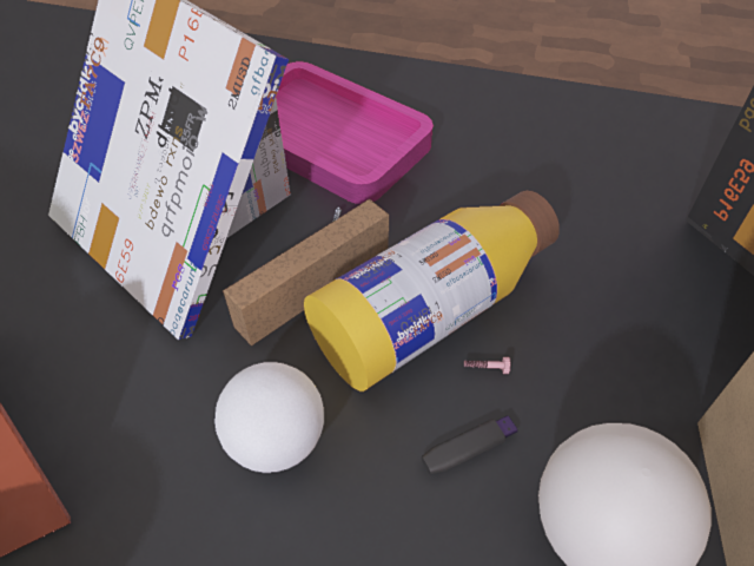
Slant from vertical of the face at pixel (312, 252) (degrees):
88
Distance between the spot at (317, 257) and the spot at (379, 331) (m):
0.058
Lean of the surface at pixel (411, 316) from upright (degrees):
42
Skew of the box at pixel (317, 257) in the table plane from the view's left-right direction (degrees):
42
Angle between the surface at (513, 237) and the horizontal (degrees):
42
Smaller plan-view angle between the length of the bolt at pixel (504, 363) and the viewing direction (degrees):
86
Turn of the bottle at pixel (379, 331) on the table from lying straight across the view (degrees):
37
